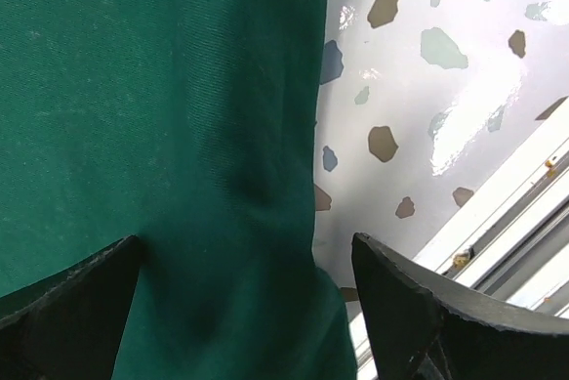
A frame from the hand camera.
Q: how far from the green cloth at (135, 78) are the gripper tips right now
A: Approximately 0.073 m.
